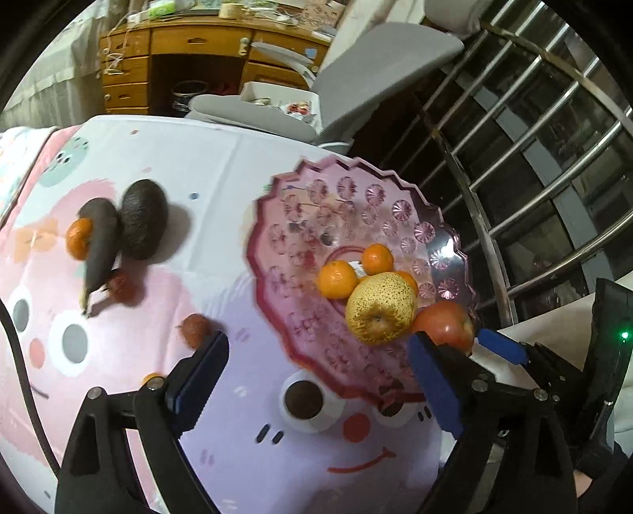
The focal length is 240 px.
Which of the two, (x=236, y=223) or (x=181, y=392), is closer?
(x=181, y=392)

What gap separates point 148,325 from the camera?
0.615ft

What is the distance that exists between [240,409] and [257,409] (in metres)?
0.016

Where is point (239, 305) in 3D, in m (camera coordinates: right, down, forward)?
(-0.074, 0.037, 0.229)

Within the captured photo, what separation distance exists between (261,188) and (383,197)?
162 millimetres

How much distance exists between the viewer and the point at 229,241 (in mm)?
254

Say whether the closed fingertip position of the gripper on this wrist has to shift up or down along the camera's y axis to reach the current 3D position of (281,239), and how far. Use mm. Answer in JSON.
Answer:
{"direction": "up", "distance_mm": 62}

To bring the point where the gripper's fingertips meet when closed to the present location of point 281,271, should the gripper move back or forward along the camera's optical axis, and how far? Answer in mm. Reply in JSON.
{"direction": "forward", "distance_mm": 84}

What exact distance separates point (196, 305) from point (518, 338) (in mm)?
333

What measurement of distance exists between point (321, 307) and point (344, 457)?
166 millimetres

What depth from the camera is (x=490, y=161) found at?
14.36 inches

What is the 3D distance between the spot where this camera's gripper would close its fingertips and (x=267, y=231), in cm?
10.6

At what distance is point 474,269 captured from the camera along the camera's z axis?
1.279ft

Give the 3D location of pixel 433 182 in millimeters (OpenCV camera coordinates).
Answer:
(295, -215, 530)

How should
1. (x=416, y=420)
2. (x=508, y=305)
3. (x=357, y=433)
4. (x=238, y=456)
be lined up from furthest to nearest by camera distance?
(x=508, y=305) > (x=416, y=420) > (x=357, y=433) > (x=238, y=456)

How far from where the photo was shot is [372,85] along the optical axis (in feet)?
1.230

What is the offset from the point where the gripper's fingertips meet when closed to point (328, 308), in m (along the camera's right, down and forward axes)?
(0.014, 0.007, 0.125)

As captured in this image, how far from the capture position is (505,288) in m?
0.313

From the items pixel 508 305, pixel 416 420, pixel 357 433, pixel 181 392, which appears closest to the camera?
pixel 181 392

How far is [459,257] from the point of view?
284mm

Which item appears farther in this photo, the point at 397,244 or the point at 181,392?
the point at 397,244

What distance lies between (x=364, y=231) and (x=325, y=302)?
0.115 metres

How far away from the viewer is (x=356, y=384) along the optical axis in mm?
166

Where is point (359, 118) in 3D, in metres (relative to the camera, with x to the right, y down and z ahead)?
(0.096, -0.322, 0.445)

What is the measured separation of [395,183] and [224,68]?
4.547ft

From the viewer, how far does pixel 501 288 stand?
0.320m
